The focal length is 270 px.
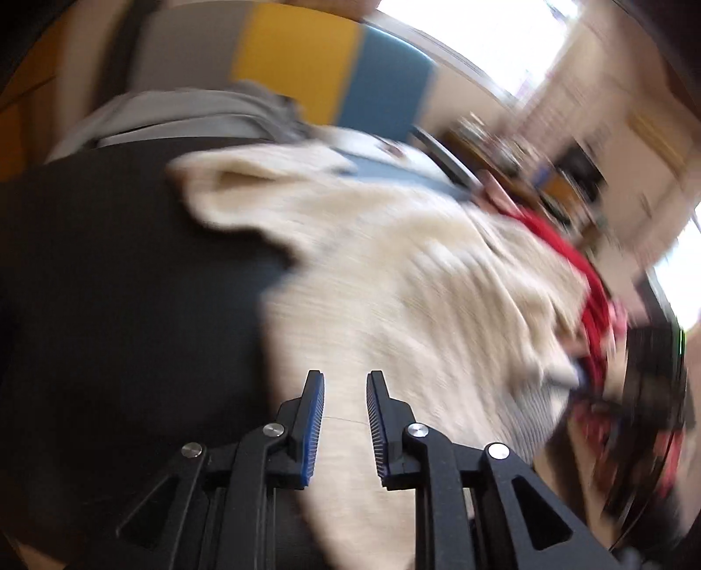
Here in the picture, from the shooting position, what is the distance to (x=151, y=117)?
0.429 m

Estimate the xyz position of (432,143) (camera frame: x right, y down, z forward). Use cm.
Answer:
(35.3, -64.4, 89.3)

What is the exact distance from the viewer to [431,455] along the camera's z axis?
68mm

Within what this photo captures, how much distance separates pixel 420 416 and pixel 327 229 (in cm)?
20.8

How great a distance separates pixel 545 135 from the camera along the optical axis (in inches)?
41.39

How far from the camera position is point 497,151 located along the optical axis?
3.466 feet

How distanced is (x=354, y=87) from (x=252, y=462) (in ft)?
3.490

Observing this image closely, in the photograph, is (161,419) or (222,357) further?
(222,357)

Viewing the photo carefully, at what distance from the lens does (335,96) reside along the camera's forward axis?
0.743m

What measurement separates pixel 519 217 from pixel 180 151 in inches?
26.97

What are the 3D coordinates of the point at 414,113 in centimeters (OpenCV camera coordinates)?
(29.0, -78.6, 87.8)

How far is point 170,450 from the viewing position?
0.134m

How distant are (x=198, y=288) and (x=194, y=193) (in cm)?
12.5

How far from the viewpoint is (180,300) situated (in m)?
0.200

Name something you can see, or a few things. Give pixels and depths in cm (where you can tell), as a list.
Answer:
- grey garment (184, 114): 46.8 cm
- cream ribbed knit sweater (394, 272)
- dark tabletop (110, 285)

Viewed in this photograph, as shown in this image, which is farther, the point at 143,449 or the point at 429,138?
the point at 429,138

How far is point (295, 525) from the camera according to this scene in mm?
131

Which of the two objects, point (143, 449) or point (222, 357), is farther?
point (222, 357)
